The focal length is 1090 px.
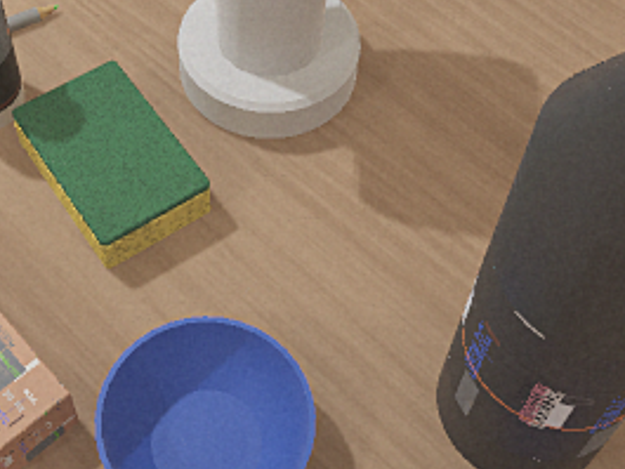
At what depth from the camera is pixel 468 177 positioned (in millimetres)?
669

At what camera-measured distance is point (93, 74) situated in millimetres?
652

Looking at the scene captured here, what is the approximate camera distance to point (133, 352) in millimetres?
556

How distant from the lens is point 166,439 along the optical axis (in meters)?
0.571
